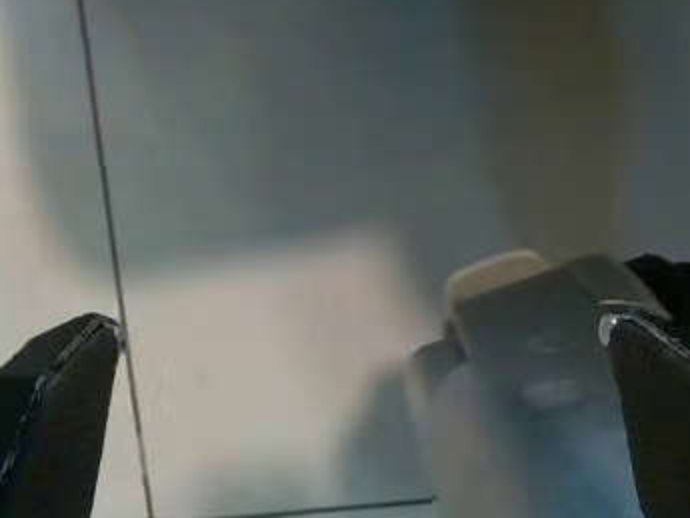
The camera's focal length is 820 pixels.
Operator: distance pixel (357, 475) and pixel (239, 501)
Report lengths in cm. Leave out the unit.
Robot: 7.3
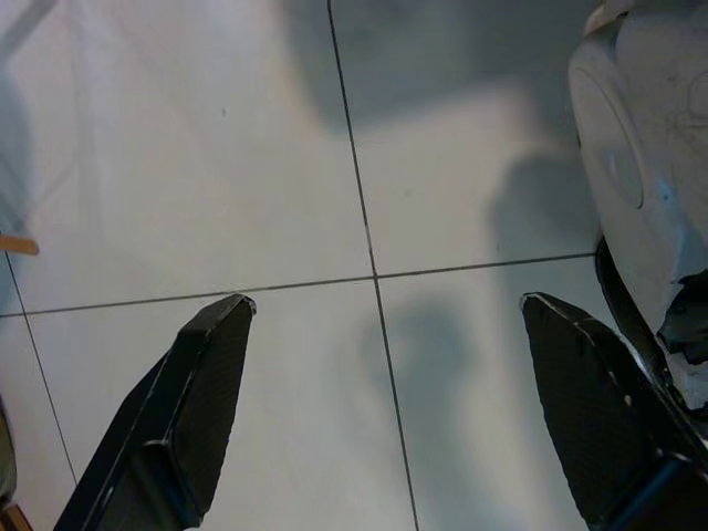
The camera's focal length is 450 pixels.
Operator: distance pixel (55, 425) and pixel (396, 158)
Report lengths in cm. Leave out the unit.
Robot: 71.5
